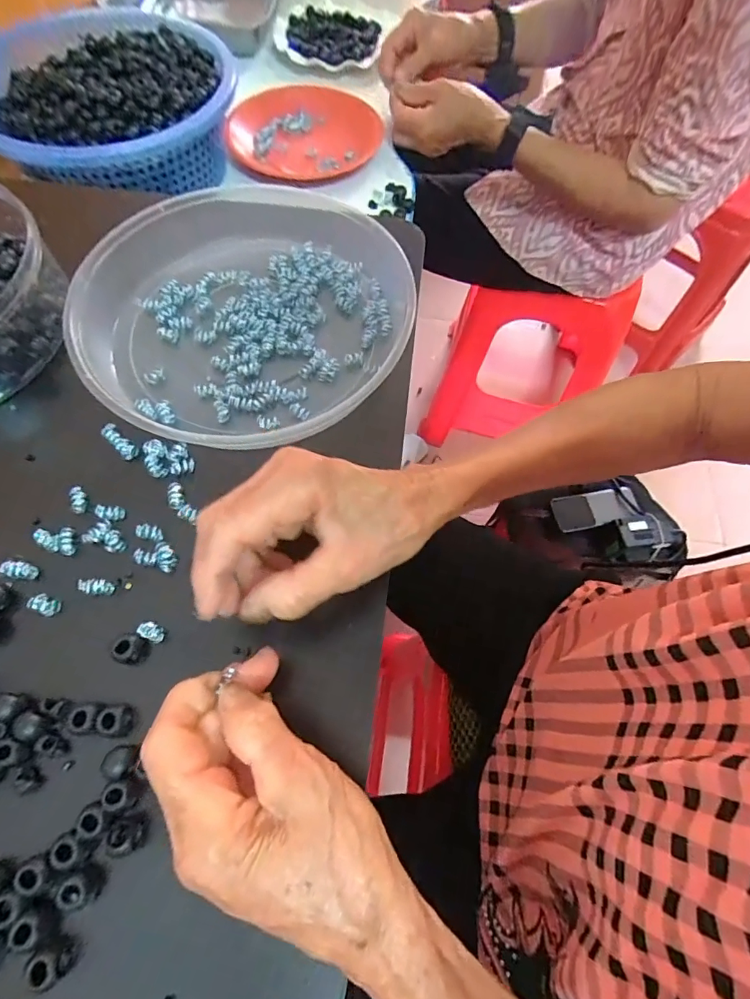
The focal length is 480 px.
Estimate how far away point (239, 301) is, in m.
0.33
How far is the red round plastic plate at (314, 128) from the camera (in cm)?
61.3
